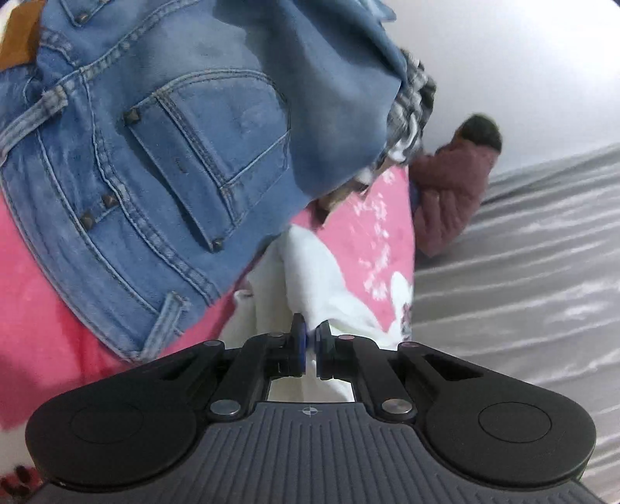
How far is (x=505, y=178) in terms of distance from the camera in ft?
4.910

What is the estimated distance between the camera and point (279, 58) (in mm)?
151

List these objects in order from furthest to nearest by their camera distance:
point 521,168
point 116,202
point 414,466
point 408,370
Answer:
point 521,168 → point 116,202 → point 408,370 → point 414,466

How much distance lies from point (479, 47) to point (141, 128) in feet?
5.628

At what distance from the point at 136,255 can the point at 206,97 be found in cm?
9.5

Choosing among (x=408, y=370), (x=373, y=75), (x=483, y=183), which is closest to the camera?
(x=408, y=370)

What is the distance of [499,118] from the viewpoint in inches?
51.51

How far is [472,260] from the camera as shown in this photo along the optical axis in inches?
52.99

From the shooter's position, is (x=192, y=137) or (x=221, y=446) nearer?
(x=221, y=446)

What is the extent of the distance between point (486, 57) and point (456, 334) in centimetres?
146.4

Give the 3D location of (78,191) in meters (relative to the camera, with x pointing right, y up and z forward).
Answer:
(-0.111, 0.032, 0.101)

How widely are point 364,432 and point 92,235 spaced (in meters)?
0.135

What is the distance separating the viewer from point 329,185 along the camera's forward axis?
249mm

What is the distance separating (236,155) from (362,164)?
0.364 ft

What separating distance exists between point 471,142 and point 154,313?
1311 mm

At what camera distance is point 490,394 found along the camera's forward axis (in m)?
0.058

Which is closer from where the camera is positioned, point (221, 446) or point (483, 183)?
point (221, 446)

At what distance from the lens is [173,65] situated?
0.118m

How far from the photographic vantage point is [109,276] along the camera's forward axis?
112 millimetres

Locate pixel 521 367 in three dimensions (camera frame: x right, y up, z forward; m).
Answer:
(0.828, -0.435, 0.892)

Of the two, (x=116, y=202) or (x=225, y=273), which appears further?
(x=225, y=273)

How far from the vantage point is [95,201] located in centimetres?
10.8

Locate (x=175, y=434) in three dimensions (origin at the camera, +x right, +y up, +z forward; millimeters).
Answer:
(-30, -37, 48)
